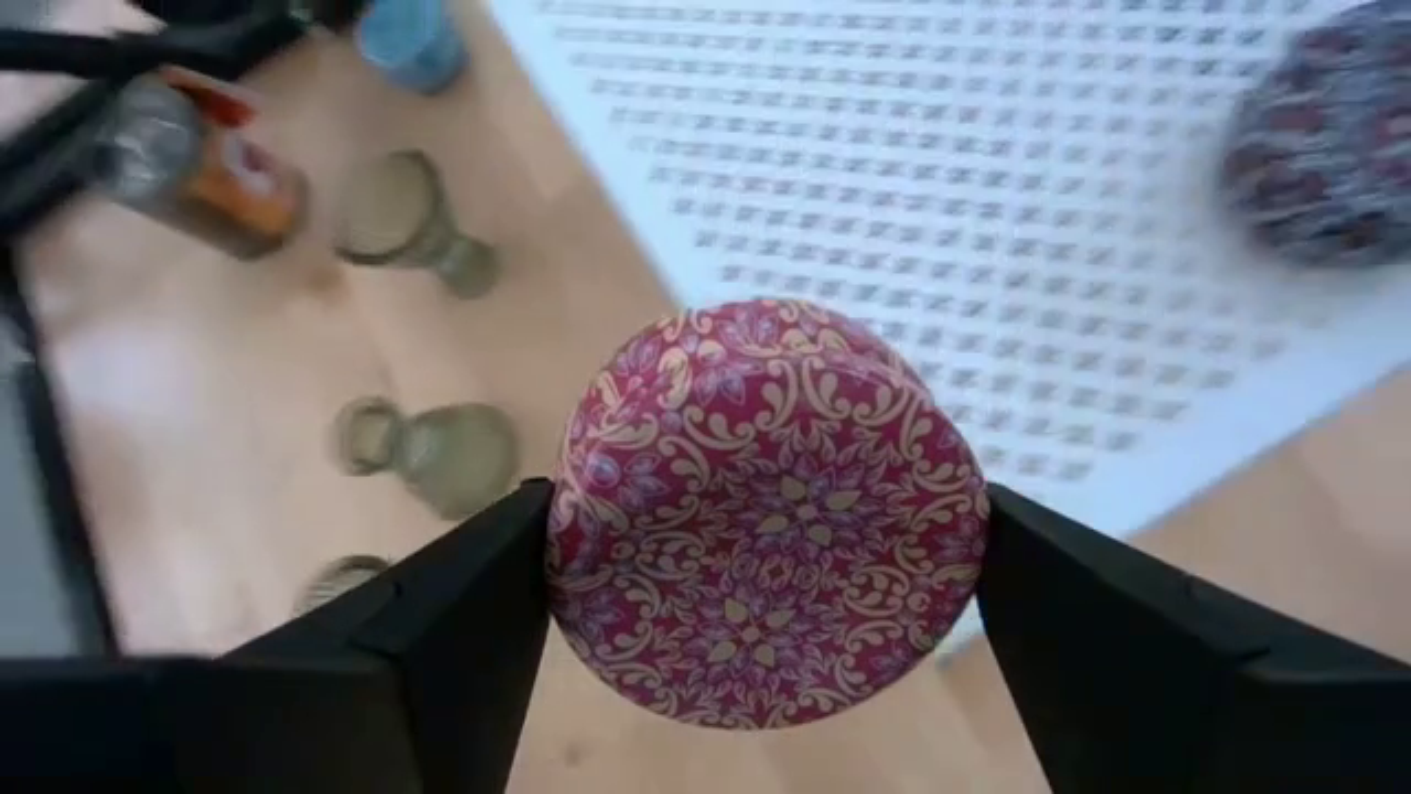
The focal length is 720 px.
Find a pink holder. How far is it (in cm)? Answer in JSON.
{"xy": [772, 519], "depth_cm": 8.8}
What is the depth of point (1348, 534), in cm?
31.5
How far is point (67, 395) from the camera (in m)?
0.504
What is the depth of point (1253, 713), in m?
0.057
